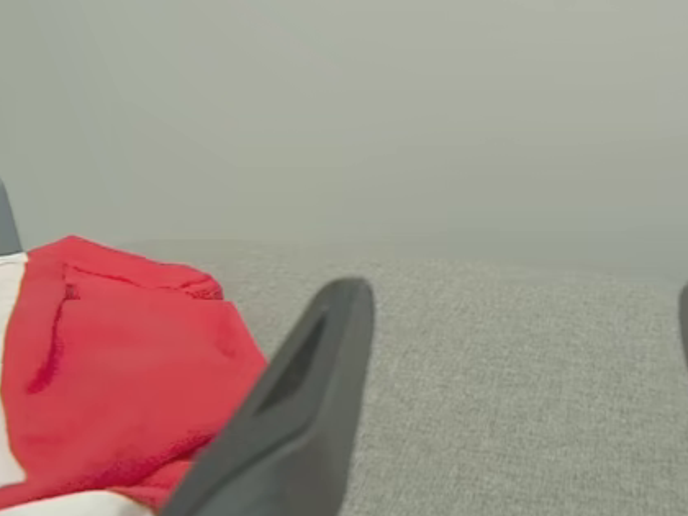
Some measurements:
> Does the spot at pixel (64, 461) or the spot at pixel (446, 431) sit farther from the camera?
The spot at pixel (446, 431)
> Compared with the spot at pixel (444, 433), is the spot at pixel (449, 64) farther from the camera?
Yes
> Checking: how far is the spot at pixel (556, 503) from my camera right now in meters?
0.263 m
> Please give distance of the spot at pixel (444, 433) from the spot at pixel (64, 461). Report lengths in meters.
0.126 m
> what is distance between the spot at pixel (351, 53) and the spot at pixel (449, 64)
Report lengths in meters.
0.089 m
